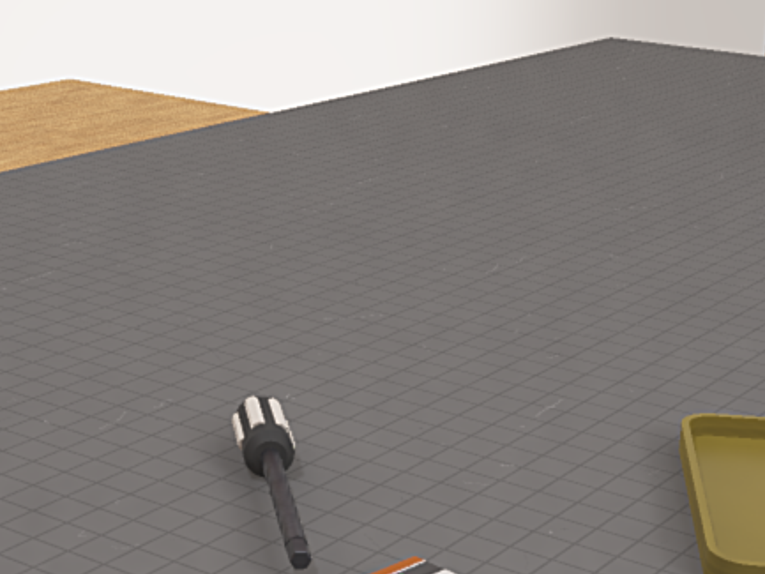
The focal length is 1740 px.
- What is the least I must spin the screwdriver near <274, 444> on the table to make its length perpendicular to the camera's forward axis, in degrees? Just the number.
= 80
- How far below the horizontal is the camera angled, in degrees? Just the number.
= 16
